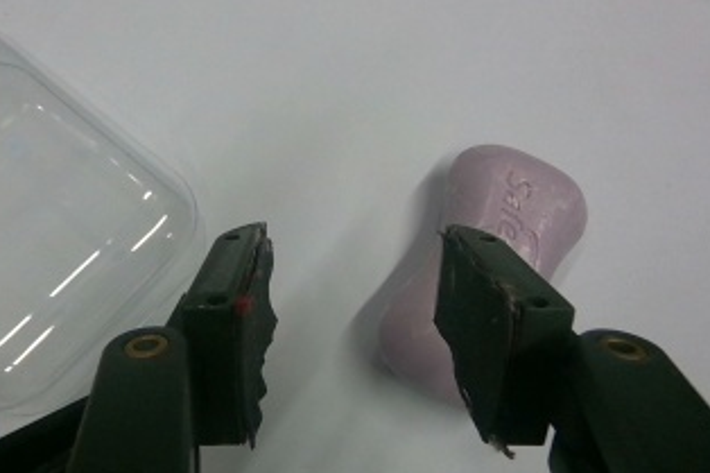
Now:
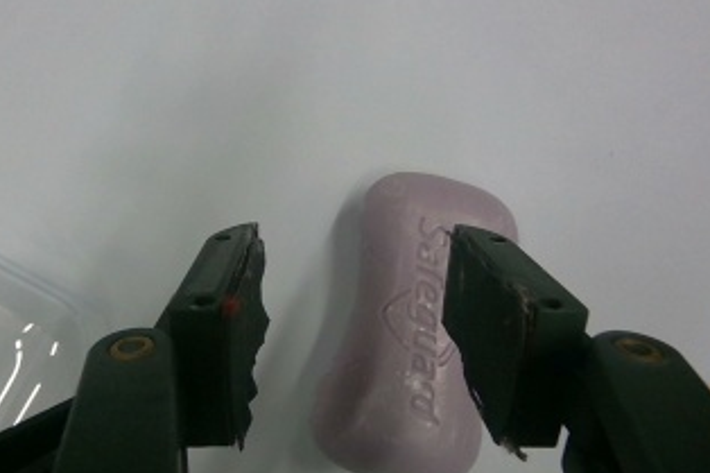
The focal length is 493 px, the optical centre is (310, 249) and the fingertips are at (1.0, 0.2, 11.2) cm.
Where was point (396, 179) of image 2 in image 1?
[483, 150]
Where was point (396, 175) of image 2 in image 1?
[483, 146]
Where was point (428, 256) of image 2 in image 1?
[512, 202]
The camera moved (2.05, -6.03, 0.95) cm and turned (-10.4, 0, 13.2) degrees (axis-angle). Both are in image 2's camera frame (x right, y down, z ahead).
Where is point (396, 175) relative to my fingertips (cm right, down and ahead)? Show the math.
In image 1: (483, 146)
Lens distortion: small
Without the rotation = (483, 146) rotated by (10.4, 0, -13.2) degrees = (454, 8)
Parallax in y = 8 - 175 = -167 px
Pixels from centre = 8 - 249 = -241 px
Depth = (focal length × move down - pixels from centre × move ahead) / parallax = (493 × (-6.03) - (-241) × 0.95) / (-167) = (-2972.79 - (-228.95)) / (-167) = -2743.84 / (-167) = 16.4 cm
Right of the camera = (x - centre x) × depth / focal length = (396 - 310) × 16.4 / 493 = 2.9 cm
Down from the camera = (y - centre y) × depth / focal length = (175 - 249) × 16.4 / 493 = -2.5 cm
Offset = (right, down, depth) - fingertips = (2.9, -2.5, 16.4) - (1.0, 0.2, 11.2) = (1.9, -2.7, 5.2) cm
Would the fingertips close on that exact spot? no
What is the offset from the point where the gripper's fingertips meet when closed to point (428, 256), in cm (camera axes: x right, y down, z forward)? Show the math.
In image 1: (512, 202)
Lens distortion: small
Without the rotation = (512, 202) rotated by (10.4, 0, -13.2) degrees = (493, 62)
Parallax in y = 62 - 256 = -194 px
Pixels from centre = 62 - 249 = -187 px
Depth = (focal length × move down - pixels from centre × move ahead) / parallax = (493 × (-6.03) - (-187) × 0.95) / (-194) = (-2972.79 - (-177.65)) / (-194) = -2795.14 / (-194) = 14.4 cm
Right of the camera = (x - centre x) × depth / focal length = (428 - 310) × 14.4 / 493 = 3.4 cm
Down from the camera = (y - centre y) × depth / focal length = (256 - 249) × 14.4 / 493 = 0.2 cm
Offset = (right, down, depth) - fingertips = (3.4, 0.2, 14.4) - (1.0, 0.2, 11.2) = (2.4, 0.0, 3.2) cm
Would the fingertips close on that exact spot? no
